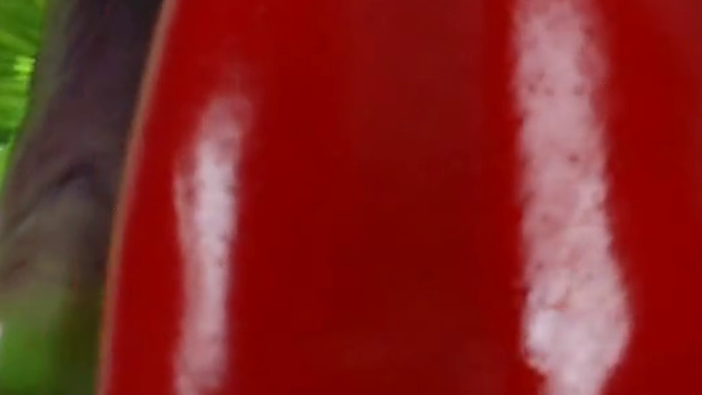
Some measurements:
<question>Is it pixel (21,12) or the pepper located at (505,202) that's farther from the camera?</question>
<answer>Pixel (21,12).</answer>
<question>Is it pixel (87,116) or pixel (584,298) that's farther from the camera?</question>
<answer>Pixel (87,116).</answer>
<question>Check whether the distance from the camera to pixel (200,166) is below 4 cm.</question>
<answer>Nope.</answer>
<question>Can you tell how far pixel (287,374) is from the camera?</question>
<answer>About 8.4 cm.</answer>
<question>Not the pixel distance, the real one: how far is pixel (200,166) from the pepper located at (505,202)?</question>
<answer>About 2.2 cm.</answer>
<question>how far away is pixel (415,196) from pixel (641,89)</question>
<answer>About 1.8 cm.</answer>
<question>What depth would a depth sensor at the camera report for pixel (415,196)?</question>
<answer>About 8.5 cm.</answer>
